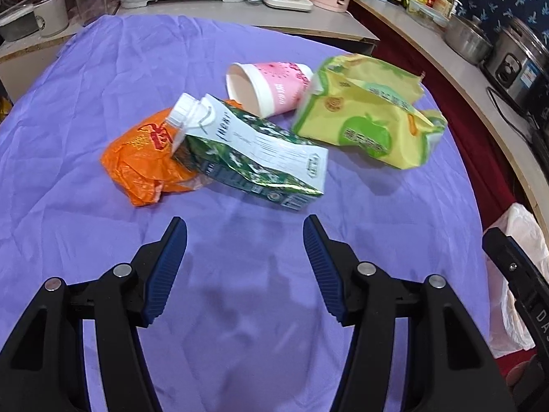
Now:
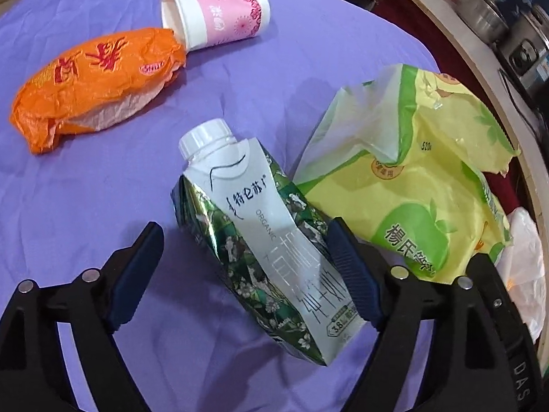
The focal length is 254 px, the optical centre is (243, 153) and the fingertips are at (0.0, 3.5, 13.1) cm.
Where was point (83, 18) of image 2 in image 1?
[148, 80]
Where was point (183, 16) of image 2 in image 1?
[257, 93]
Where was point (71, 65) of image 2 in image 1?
[165, 133]
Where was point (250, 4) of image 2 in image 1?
[302, 81]
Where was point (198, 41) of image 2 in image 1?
[268, 113]
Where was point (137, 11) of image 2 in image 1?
[197, 76]
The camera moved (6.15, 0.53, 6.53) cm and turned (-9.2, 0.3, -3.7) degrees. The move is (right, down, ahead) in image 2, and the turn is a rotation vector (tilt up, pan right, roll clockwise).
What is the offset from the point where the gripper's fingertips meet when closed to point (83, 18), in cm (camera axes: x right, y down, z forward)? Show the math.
In image 1: (148, 80)
Lens distortion: too large to triangulate
Depth ≈ 20.9 cm
Right of the camera ≈ -17.5 cm
Down from the camera ≈ -14.8 cm
Offset = (right, down, depth) - fingertips = (-17.5, -14.8, 20.9) - (0.0, 3.5, 13.1) = (-17.5, -18.3, 7.8) cm
Between the fingers? no
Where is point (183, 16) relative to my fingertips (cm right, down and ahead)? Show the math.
In image 1: (257, 93)
Lens distortion: too large to triangulate
Depth ≈ 16.4 cm
Right of the camera ≈ -4.5 cm
Down from the camera ≈ -10.1 cm
Offset = (right, down, depth) - fingertips = (-4.5, -10.1, 16.4) - (0.0, 3.5, 13.1) = (-4.5, -13.6, 3.3) cm
Between the fingers? no
